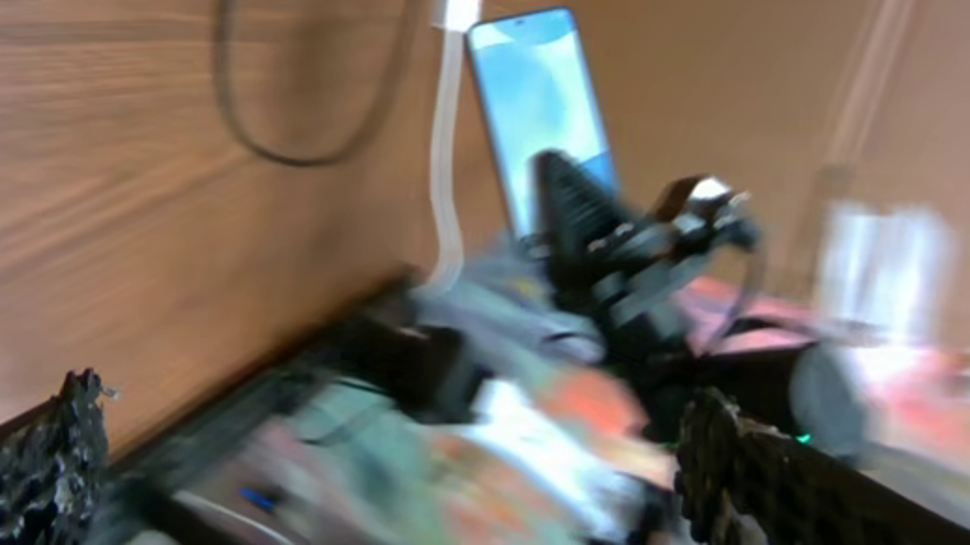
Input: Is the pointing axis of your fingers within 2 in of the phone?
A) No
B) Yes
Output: A
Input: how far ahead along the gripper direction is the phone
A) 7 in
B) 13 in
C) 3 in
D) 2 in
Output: B
